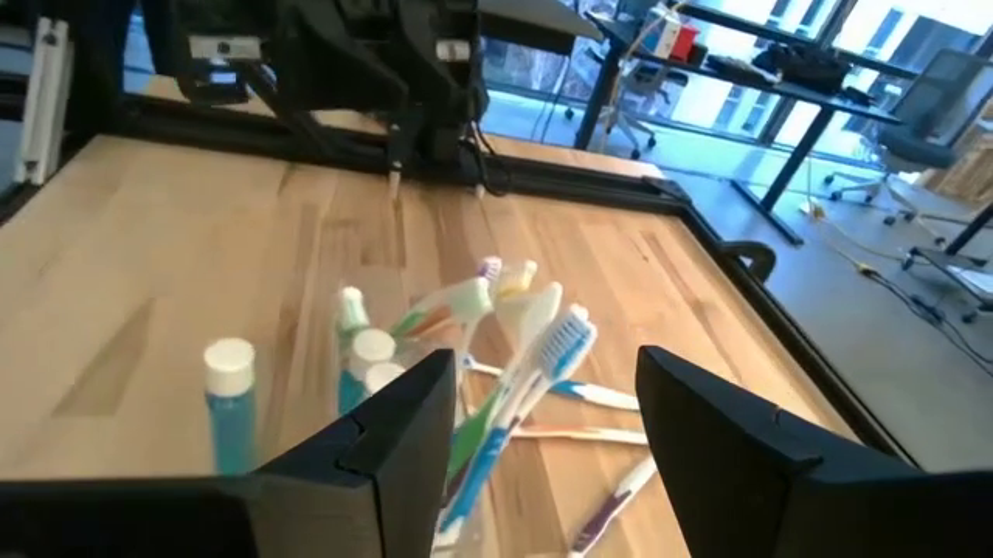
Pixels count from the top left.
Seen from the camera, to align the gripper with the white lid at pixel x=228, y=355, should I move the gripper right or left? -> left
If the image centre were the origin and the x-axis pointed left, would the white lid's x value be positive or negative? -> positive
